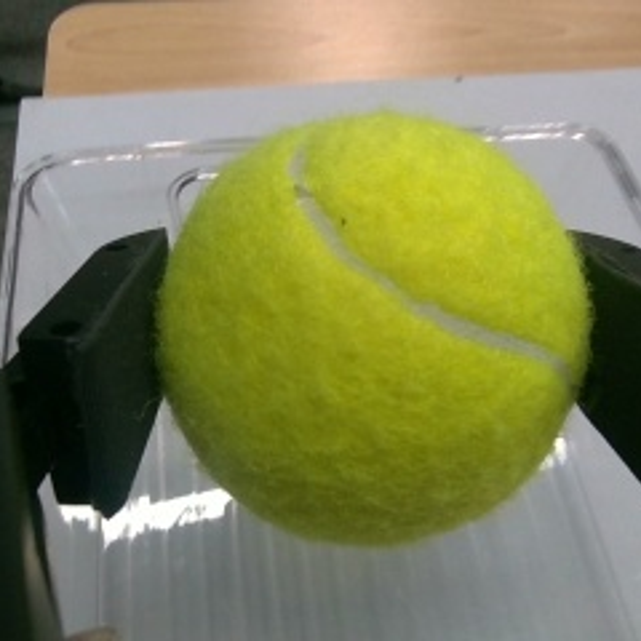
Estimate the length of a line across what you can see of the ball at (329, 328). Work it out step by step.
True size ≈ 6.7 cm
Opposite edges: (158, 328), (588, 328)
Apparent size = 588 − 158 = 430 px
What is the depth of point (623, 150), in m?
0.27
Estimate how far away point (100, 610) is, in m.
0.16
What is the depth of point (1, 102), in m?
1.16
